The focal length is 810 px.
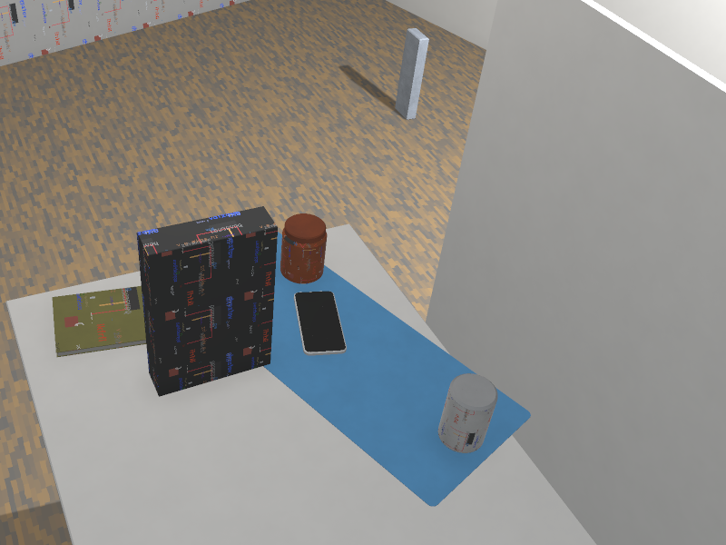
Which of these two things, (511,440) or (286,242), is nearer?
(511,440)

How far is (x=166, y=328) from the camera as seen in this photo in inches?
47.25

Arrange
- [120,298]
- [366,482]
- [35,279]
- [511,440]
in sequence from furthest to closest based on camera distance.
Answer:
1. [35,279]
2. [120,298]
3. [511,440]
4. [366,482]

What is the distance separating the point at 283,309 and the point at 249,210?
31.5 centimetres

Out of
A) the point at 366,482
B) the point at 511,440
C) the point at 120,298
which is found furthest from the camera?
the point at 120,298

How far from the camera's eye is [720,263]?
119.6 centimetres

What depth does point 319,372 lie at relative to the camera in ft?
4.475

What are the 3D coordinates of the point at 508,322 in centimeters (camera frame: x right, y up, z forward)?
(30.9, -10.7, 172.4)

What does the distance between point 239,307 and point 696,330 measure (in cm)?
71.0

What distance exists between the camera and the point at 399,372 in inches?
54.49

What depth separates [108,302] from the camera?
141.9cm

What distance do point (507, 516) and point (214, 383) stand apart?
0.504m

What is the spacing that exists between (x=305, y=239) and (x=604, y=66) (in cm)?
58.2

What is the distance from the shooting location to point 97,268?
265.4 cm

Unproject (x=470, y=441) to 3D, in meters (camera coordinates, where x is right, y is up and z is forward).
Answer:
(0.165, -0.260, 1.248)

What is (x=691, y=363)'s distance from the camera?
4.237 ft

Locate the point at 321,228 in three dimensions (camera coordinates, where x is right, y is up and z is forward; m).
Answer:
(-0.075, 0.080, 1.480)

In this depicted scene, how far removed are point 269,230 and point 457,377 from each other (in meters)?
0.363

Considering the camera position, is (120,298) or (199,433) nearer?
(199,433)

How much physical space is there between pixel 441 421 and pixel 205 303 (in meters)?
0.407

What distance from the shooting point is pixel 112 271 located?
265.2 cm

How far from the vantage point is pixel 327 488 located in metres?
1.195
